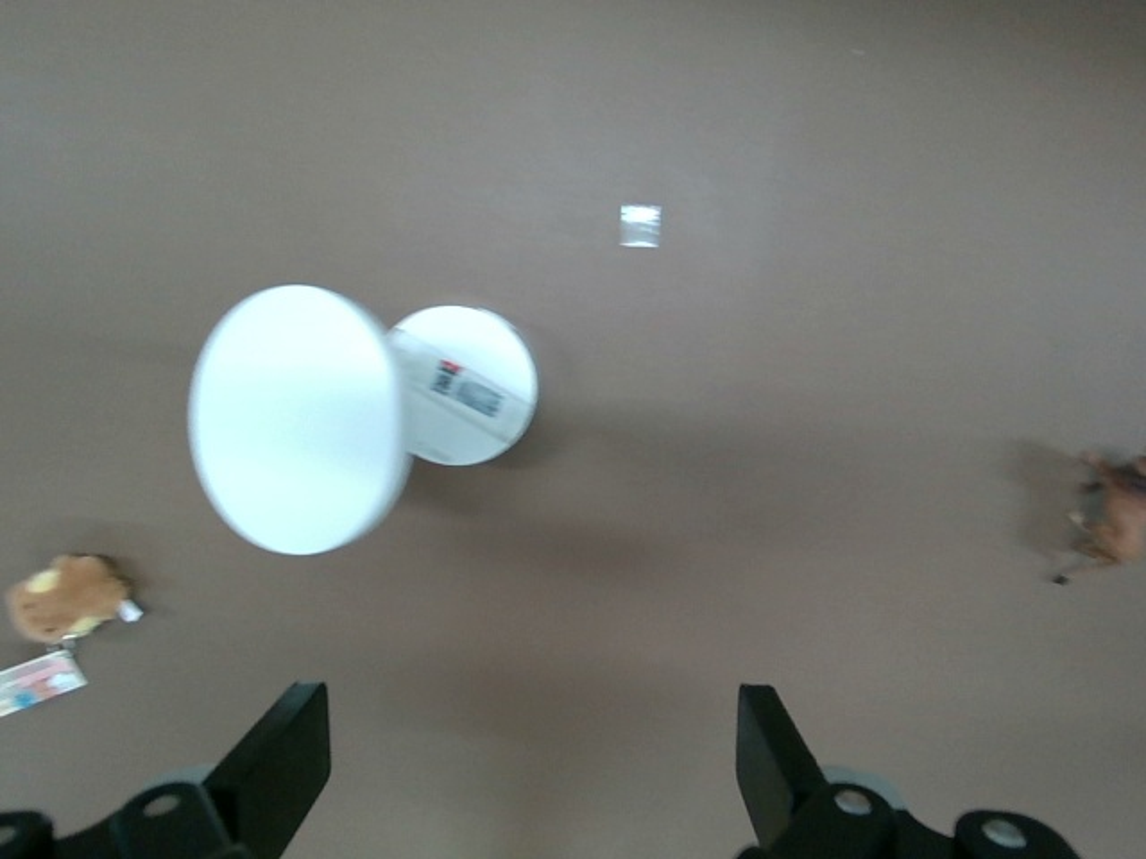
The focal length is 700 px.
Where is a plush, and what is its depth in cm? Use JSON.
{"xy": [81, 591], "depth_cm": 54.9}
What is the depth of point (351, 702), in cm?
59.5
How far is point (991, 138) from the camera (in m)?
0.50
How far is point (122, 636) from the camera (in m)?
0.58
